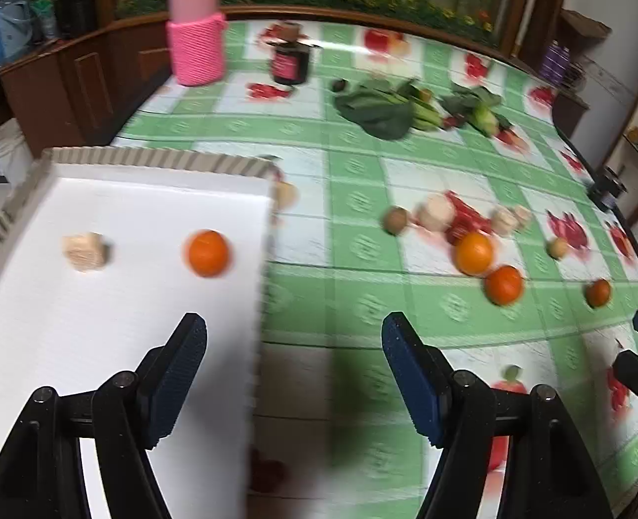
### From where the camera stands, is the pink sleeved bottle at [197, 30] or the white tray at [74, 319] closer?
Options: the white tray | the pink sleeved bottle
the white tray

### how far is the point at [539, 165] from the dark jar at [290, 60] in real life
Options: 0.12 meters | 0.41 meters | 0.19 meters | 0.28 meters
0.41 meters

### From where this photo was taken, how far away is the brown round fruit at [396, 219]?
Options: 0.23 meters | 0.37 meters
0.23 meters

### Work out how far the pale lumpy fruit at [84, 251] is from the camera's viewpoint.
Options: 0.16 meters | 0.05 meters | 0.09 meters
0.16 meters

